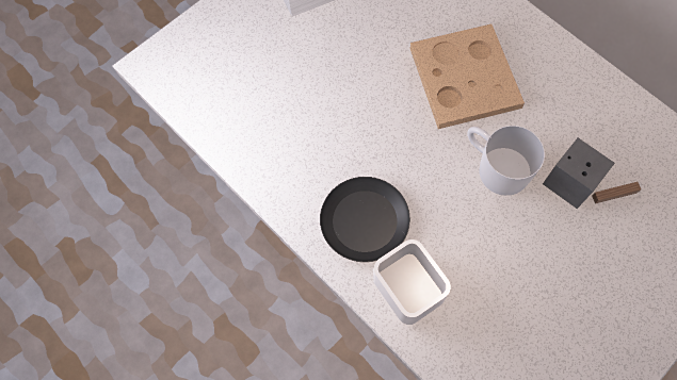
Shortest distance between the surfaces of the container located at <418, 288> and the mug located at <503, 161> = 15.0 centimeters
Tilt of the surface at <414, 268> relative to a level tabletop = 1 degree
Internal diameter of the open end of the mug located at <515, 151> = 8.3 centimeters
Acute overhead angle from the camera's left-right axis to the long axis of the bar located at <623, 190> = 14 degrees
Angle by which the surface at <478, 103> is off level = 0 degrees
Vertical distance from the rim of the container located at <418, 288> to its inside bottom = 5.6 centimeters
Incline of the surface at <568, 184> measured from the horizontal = 90 degrees
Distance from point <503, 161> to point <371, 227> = 23.2 centimeters
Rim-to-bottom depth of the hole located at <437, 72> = 0.8 centimeters
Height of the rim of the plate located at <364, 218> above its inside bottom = 1.3 centimeters
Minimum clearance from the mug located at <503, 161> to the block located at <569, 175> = 1.7 centimeters
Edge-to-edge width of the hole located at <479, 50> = 3.8 centimeters
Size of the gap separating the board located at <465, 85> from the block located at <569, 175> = 10.4 centimeters
